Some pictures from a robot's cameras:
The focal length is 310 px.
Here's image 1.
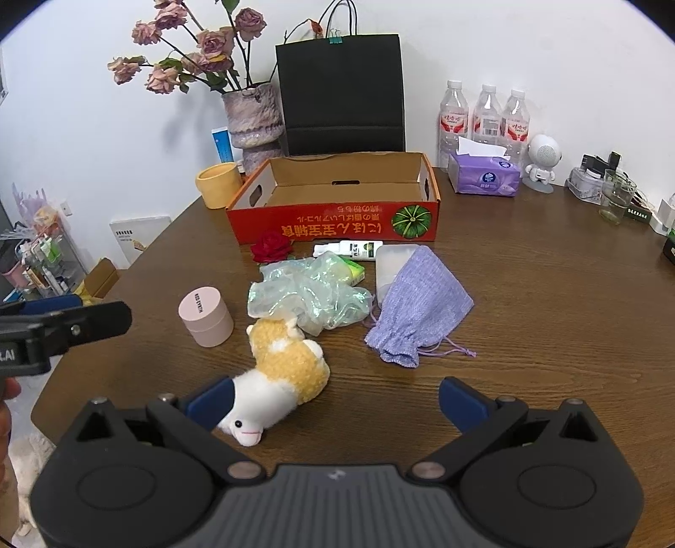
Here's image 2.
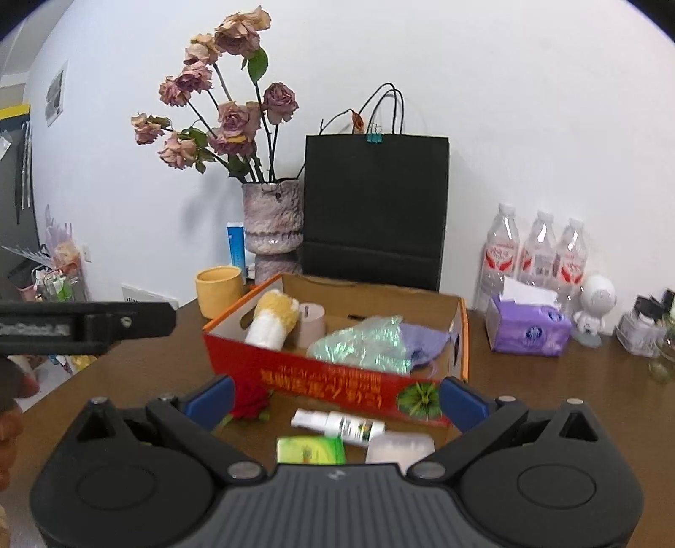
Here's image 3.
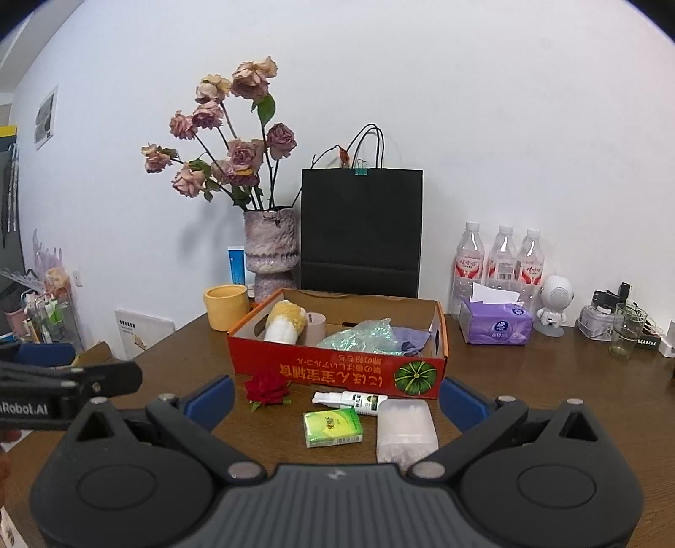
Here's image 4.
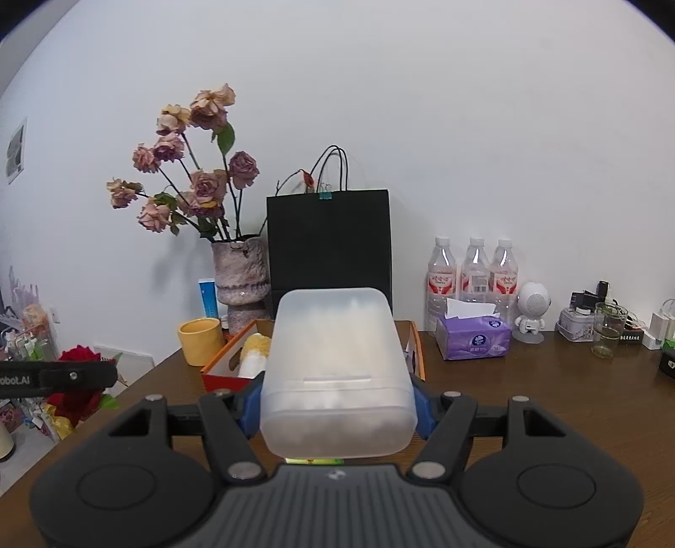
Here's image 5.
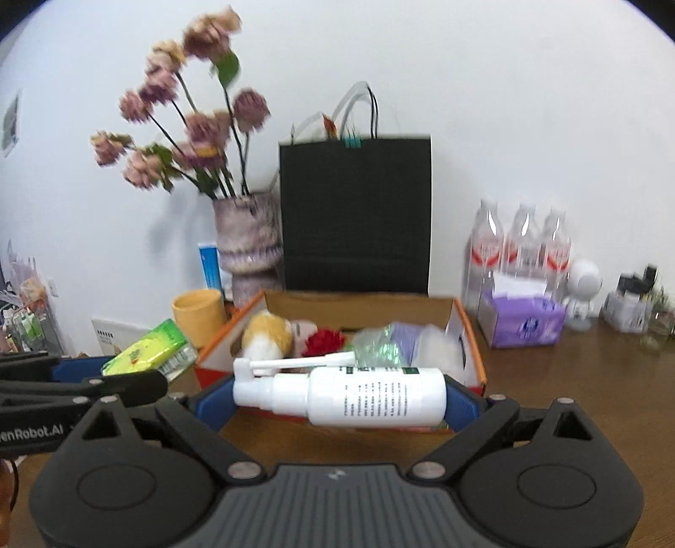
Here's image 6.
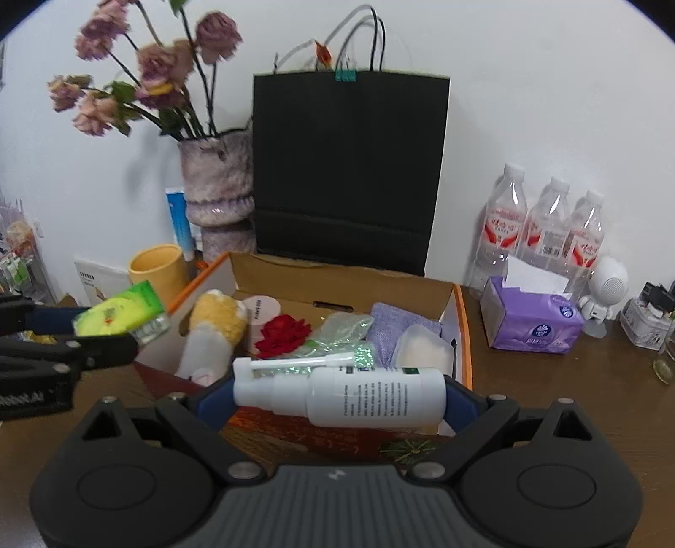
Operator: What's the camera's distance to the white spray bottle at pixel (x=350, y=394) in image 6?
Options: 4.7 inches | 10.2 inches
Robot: 4.7 inches
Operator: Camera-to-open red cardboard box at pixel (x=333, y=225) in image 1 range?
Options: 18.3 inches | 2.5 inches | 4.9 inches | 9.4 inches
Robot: 18.3 inches
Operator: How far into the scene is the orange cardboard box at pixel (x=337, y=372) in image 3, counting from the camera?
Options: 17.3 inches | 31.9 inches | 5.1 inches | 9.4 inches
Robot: 17.3 inches
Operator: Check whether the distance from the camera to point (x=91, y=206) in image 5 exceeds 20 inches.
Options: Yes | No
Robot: Yes
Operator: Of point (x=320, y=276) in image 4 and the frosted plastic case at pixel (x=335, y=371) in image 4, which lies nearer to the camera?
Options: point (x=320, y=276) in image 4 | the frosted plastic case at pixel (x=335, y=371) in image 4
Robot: the frosted plastic case at pixel (x=335, y=371) in image 4
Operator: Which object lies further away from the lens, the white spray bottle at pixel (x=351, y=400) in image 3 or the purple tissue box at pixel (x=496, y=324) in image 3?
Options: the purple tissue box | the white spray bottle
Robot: the purple tissue box
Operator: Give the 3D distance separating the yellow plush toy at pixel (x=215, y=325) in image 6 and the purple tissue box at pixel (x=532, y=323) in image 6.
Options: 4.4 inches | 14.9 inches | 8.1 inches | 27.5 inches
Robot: 14.9 inches
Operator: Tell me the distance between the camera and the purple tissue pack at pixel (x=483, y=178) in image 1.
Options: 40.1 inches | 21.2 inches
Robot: 21.2 inches
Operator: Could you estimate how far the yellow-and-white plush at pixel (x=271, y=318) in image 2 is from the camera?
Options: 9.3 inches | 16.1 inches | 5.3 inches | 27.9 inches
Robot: 16.1 inches
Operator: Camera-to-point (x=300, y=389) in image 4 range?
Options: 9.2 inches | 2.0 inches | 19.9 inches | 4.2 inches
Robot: 4.2 inches
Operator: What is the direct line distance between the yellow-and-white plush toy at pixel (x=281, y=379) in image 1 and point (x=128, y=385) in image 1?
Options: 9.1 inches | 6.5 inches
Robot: 9.1 inches
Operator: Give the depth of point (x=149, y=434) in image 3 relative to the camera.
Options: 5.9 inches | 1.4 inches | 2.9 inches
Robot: 2.9 inches
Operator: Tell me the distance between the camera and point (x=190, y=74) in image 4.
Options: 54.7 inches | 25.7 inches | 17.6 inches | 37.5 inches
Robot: 25.7 inches
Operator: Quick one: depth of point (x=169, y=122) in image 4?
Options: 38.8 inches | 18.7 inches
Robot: 18.7 inches
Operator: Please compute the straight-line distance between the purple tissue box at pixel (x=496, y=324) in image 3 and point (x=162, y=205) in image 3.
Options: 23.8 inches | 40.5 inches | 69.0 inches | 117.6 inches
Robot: 40.5 inches
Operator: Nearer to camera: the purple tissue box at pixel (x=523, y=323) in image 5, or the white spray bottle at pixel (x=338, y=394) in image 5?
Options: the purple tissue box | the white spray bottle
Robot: the white spray bottle
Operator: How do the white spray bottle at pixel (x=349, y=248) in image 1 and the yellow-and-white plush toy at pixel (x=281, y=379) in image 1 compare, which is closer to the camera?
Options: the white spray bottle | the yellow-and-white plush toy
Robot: the yellow-and-white plush toy
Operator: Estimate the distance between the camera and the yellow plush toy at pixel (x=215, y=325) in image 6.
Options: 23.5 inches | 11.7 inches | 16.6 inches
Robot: 11.7 inches
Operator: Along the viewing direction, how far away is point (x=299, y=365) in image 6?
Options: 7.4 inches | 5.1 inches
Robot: 5.1 inches
